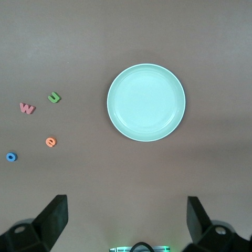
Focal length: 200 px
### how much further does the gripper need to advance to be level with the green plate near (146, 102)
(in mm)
382 millimetres.

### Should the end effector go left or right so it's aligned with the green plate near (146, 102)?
Right.

